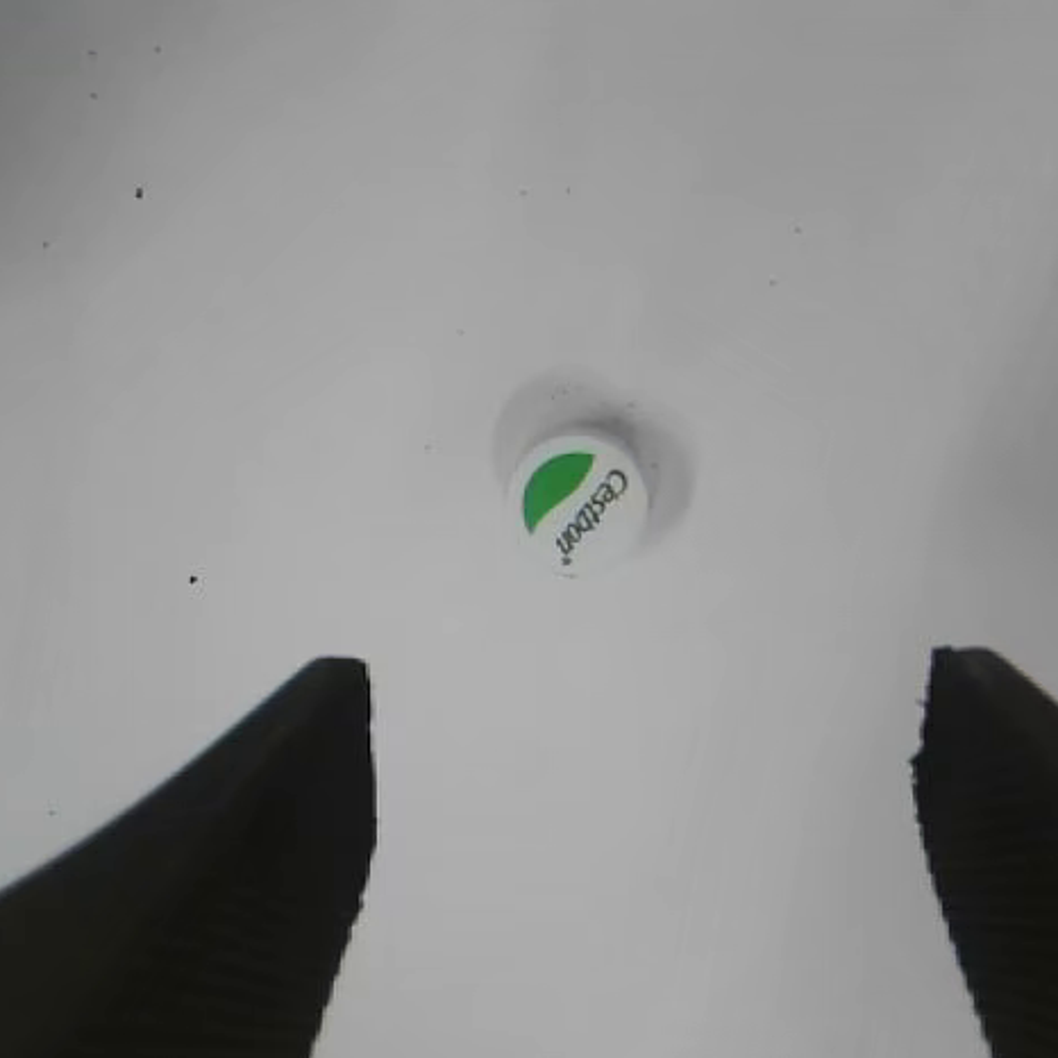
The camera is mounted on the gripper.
open gripper how much for the white cap at (577, 489), in millimetres? Format: JSON
=> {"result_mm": 28}
